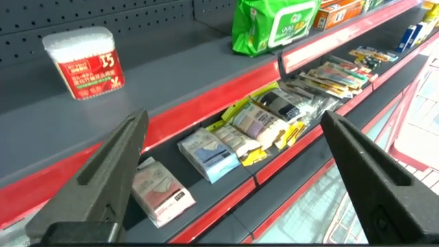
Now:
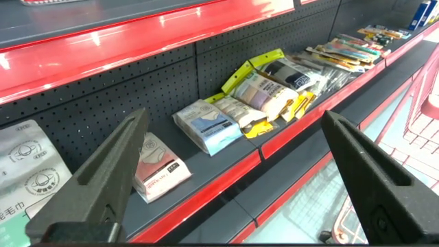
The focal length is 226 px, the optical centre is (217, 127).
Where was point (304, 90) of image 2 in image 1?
[295, 121]
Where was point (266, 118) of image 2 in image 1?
[261, 147]
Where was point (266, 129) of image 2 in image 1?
[261, 157]
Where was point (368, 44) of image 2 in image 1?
[358, 68]
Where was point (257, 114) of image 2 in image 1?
[253, 144]
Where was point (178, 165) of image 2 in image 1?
[183, 194]
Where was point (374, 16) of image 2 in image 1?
[365, 36]
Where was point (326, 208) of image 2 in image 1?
[318, 220]
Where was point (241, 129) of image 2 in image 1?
[238, 158]
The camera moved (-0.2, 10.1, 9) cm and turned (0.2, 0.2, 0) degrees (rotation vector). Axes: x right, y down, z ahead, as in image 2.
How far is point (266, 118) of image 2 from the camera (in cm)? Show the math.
Same point in image 1: (261, 147)
Lens distortion: small
Corrected for the turn = (261, 147) rotated by (-0.2, -0.2, 0) degrees = (260, 148)
Disparity in y = 148 - 118 = 30 px
Pixels from centre = 148 - 127 = 21 px
Depth = (focal length * move down - pixels from centre * move ahead) / disparity = (226 * 10.1 - 21 * 9) / 30 = (2282.6 - 189) / 30 = 2093.6 / 30 = 69.8 cm
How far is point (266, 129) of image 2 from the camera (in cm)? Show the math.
Same point in image 1: (261, 157)
Lens distortion: small
Corrected for the turn = (261, 157) rotated by (-0.2, -0.2, 0) degrees = (260, 158)
Disparity in y = 158 - 129 = 29 px
Pixels from centre = 158 - 127 = 31 px
Depth = (focal length * move down - pixels from centre * move ahead) / disparity = (226 * 10.1 - 31 * 9) / 29 = (2282.6 - 279) / 29 = 2003.6 / 29 = 69.1 cm
